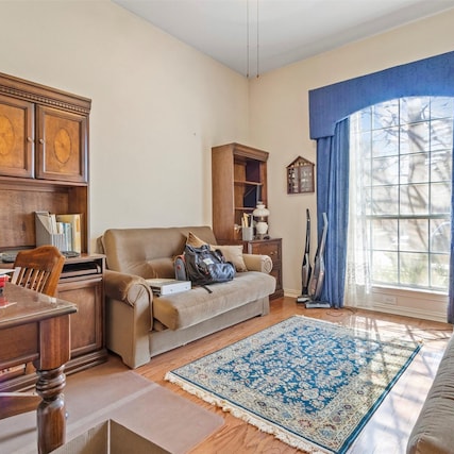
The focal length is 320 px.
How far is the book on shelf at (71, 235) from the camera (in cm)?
257.4
